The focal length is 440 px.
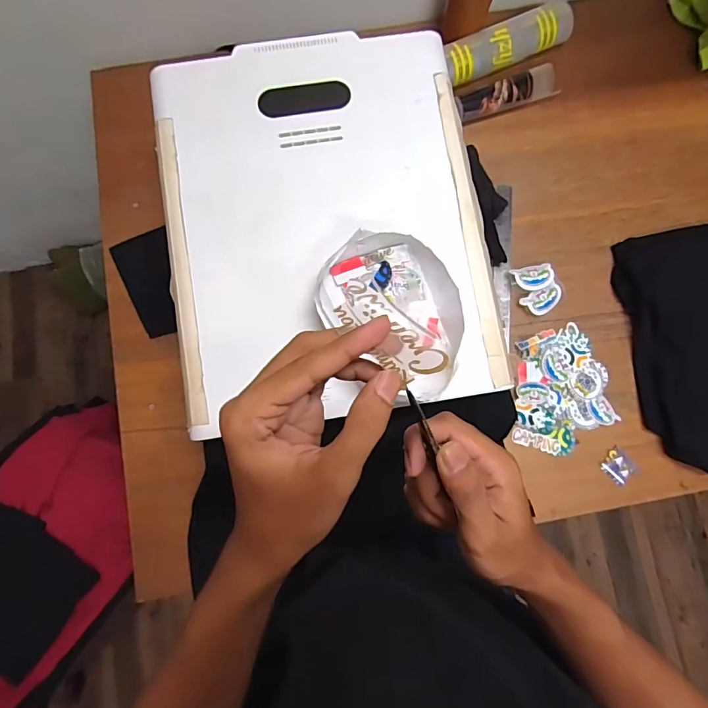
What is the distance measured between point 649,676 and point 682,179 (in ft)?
2.55

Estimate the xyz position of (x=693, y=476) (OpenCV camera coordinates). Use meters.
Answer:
(0.527, 0.190, 0.686)

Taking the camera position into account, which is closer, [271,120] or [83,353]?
[271,120]

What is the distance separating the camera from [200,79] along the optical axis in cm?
58.8

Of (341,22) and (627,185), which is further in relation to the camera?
(341,22)

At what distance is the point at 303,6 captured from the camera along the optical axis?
3.673ft

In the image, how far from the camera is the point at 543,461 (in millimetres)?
689

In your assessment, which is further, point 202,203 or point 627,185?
point 627,185

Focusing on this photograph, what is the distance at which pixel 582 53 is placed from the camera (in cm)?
78.3

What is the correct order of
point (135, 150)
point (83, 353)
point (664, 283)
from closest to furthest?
point (664, 283), point (135, 150), point (83, 353)

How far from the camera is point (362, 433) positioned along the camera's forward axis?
0.732 feet

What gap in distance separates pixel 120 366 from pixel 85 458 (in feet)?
0.83

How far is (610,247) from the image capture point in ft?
2.43

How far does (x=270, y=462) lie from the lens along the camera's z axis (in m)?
0.23

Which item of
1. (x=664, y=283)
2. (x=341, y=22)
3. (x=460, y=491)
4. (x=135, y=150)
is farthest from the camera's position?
(x=341, y=22)

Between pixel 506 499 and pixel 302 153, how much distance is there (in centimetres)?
49.1

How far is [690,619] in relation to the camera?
141.7cm

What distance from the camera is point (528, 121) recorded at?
777 millimetres

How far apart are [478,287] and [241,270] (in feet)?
0.97

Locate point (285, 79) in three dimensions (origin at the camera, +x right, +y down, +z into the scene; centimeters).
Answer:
(-9.1, -36.9, 59.3)

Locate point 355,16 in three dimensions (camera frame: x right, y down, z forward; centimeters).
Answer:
(0.4, -88.1, 115.3)

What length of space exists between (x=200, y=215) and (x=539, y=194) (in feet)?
1.82

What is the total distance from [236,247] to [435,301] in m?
0.26
